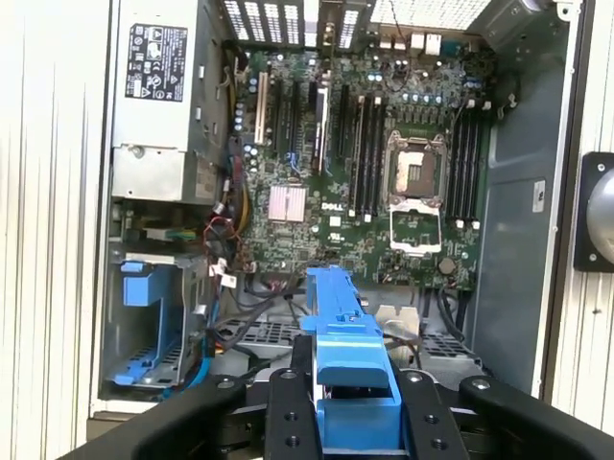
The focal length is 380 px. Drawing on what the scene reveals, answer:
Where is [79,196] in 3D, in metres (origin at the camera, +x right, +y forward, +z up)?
(-0.308, 0.510, 0.052)

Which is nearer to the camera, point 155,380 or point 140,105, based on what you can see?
point 140,105

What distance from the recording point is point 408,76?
18.67 inches

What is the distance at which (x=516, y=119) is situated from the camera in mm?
431

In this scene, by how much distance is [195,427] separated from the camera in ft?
0.315

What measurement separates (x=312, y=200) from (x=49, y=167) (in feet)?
1.176

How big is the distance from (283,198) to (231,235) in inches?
3.38

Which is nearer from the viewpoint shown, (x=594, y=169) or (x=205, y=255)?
(x=205, y=255)

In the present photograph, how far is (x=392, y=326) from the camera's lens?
410 millimetres

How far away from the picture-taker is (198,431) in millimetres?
97

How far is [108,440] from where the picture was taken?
0.083 m

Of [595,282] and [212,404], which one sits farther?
[595,282]

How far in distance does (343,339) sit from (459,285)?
0.426 m

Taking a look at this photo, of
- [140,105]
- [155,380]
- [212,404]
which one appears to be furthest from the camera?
[155,380]

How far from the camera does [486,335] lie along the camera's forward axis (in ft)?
1.489

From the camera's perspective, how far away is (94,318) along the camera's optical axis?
340mm

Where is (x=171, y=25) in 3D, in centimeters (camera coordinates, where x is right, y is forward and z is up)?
(-11.8, 32.8, 18.3)

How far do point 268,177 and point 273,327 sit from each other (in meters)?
0.191

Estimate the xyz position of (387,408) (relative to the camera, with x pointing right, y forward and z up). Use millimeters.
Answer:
(21, 99, -46)

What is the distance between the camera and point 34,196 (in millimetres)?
511

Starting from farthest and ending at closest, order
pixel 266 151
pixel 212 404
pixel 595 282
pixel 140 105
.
pixel 595 282, pixel 266 151, pixel 140 105, pixel 212 404

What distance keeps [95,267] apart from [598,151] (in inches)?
24.78

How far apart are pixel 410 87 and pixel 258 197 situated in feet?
0.778
